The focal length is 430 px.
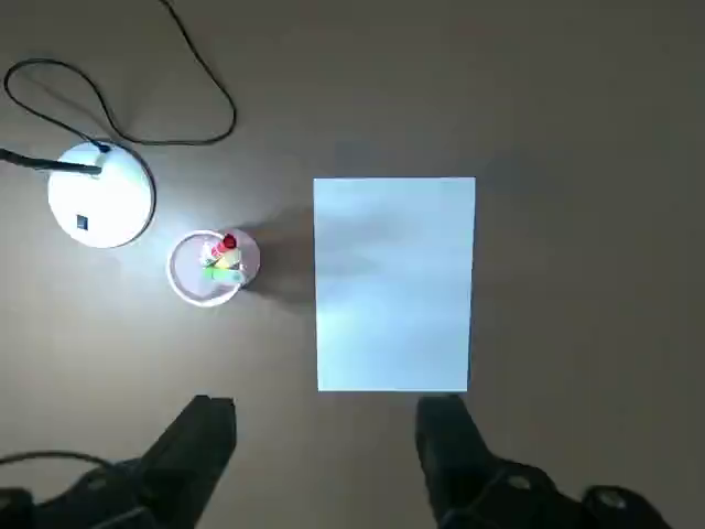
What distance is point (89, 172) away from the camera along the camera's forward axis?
1.701 ft

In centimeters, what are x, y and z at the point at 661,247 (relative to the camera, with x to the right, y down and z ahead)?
(41.3, -2.9, 57.1)

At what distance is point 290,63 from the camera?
54.3cm

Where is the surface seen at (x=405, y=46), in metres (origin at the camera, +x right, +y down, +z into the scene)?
(0.063, -0.282, 0.537)

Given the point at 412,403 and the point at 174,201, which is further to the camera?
the point at 412,403

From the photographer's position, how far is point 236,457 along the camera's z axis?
62.9 centimetres

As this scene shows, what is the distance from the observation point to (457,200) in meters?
0.565

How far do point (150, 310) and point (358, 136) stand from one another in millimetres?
375

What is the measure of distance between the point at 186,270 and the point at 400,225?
0.278m

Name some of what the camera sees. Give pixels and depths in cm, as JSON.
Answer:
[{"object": "desk", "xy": [573, 154], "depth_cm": 55.4}]

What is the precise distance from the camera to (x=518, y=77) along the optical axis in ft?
1.773

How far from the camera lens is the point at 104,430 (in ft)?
2.052

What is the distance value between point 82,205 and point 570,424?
0.736 meters

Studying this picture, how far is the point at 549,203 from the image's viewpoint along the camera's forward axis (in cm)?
56.4

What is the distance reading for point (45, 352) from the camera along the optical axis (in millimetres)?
608

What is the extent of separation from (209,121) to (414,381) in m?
0.451

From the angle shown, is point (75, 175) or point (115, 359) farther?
point (115, 359)
